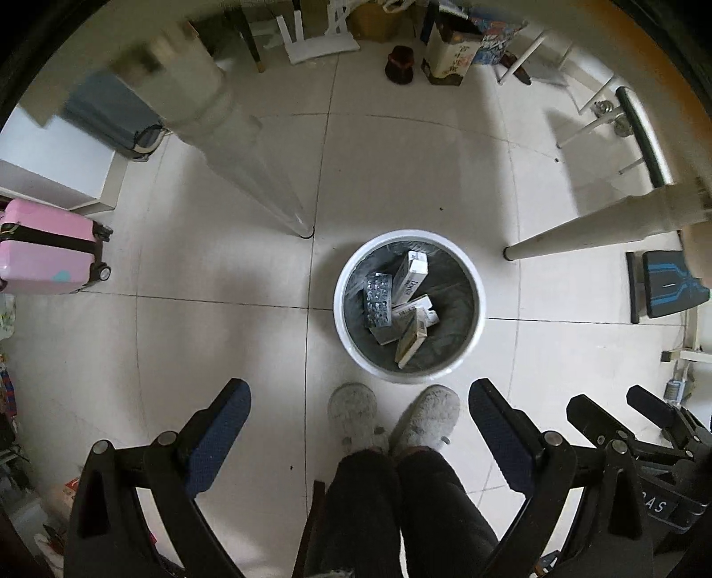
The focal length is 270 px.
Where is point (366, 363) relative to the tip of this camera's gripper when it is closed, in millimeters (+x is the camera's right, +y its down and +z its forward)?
(17, 65, 285)

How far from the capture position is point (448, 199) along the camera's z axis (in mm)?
666

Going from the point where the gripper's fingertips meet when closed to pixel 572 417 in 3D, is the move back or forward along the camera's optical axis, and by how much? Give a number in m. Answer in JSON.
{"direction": "back", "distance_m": 0.021}

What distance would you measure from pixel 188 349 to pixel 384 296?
544mm

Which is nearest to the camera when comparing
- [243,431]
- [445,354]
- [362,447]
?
[445,354]

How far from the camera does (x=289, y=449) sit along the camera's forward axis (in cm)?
64.6

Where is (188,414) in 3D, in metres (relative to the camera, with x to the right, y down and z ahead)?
(-0.490, 0.340, 0.637)

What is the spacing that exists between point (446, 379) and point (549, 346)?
358 millimetres

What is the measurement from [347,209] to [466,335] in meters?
0.420

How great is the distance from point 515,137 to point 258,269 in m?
0.897

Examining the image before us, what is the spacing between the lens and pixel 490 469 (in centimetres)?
66.4

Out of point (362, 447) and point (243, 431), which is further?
point (243, 431)

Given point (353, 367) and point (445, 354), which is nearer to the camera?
point (445, 354)

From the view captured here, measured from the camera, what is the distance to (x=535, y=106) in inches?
26.72

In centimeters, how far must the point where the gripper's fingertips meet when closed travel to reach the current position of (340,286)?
28.9

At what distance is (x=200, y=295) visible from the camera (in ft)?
2.105

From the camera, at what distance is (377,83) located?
0.665 m

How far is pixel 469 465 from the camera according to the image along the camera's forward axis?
0.663m

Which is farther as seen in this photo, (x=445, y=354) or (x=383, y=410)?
(x=383, y=410)

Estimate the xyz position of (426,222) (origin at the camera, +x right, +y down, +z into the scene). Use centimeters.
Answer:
(18.0, -19.3, 66.4)

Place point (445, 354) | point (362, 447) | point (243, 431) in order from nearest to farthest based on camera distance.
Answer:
point (445, 354) → point (362, 447) → point (243, 431)

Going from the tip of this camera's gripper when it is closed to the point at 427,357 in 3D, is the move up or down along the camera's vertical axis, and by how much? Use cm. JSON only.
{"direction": "down", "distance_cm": 7.0}

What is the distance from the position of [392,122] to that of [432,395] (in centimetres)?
75.3

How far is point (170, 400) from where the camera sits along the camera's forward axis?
2.083ft

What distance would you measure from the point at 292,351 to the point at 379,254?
1.106 feet

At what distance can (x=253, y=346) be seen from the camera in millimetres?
646

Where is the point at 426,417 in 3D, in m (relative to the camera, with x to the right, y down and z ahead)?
(0.169, 0.289, 0.605)
